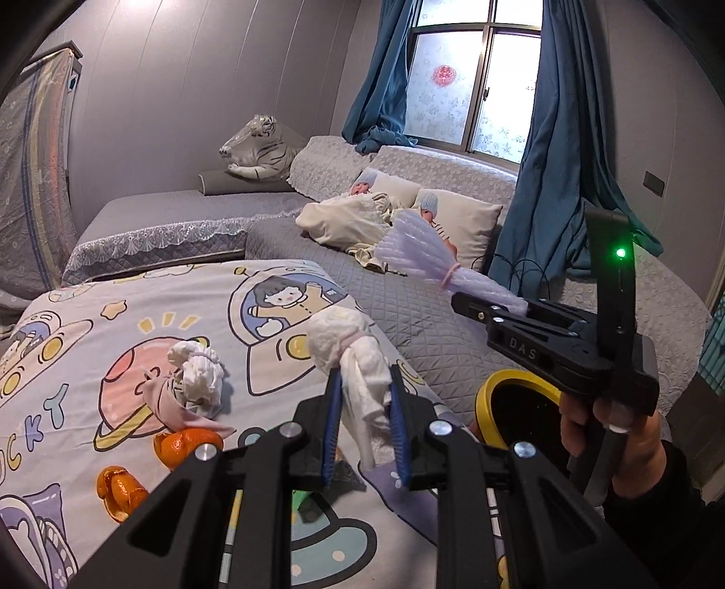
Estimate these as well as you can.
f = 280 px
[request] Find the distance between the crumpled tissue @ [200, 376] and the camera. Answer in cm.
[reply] Looks like 24.1 centimeters.
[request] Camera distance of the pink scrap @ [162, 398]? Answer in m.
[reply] Somewhere near 0.216 meters.
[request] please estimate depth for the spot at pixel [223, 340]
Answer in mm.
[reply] Depth: 344 millimeters.
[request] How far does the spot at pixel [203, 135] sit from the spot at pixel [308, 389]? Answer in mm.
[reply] Straight line: 2151 millimeters.
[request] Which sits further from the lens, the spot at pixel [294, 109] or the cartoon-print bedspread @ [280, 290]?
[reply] The spot at pixel [294, 109], I'd say.
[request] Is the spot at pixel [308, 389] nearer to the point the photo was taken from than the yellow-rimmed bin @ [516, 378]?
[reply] yes
